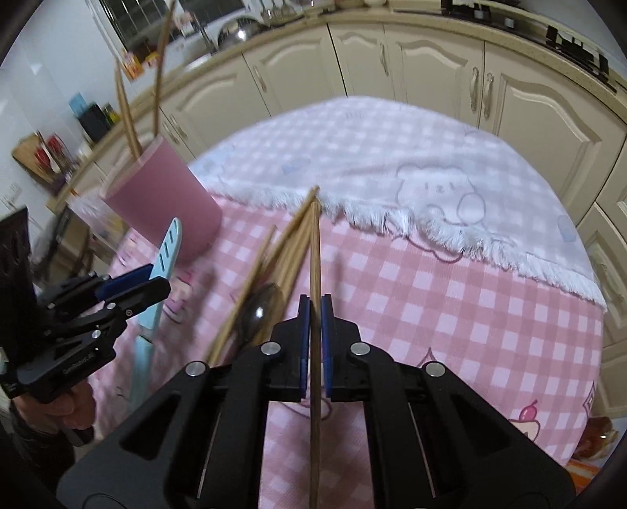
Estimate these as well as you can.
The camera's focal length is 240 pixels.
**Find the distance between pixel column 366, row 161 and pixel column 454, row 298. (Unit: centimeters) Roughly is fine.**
Around 15 cm

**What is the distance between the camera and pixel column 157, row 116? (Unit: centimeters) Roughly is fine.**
Around 16 cm

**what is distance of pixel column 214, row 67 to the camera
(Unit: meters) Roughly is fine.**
Around 0.78 m

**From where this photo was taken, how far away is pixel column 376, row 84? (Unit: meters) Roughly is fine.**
Around 0.87 m

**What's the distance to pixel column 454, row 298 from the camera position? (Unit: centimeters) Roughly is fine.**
Around 14 cm

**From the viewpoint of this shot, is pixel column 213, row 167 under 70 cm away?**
Yes

